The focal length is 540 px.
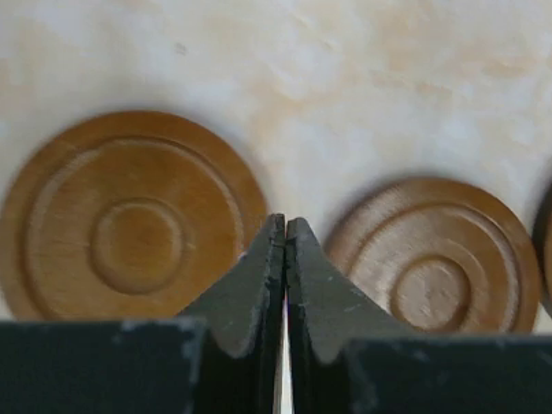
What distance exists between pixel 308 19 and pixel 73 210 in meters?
0.127

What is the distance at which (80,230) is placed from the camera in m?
0.216

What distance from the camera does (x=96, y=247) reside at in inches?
8.62

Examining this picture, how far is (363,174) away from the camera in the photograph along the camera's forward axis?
24.2 centimetres

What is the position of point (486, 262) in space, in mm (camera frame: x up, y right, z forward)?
(-25, 97, 248)

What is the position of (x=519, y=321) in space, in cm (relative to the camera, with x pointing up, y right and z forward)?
(-5.4, 11.5, 25.5)

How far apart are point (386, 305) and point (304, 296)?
16.3cm

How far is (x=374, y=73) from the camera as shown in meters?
0.236

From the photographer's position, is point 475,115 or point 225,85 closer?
point 225,85

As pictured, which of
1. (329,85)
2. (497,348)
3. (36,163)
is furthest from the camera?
(329,85)

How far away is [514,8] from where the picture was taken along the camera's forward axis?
0.244 metres

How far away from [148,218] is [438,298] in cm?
13.5

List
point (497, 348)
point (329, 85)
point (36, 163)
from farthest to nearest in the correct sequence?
1. point (329, 85)
2. point (36, 163)
3. point (497, 348)

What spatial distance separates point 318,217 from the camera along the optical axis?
0.789 ft

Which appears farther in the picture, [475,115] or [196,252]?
[475,115]

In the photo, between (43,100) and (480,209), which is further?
(480,209)

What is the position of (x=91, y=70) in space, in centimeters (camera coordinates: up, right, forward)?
(5.6, -7.6, 21.6)

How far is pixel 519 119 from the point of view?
0.251 m

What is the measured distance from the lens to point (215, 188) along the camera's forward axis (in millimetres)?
222

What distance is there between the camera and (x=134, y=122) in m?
0.212

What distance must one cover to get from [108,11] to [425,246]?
0.170 metres

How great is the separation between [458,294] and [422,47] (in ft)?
0.376

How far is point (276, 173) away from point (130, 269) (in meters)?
0.073
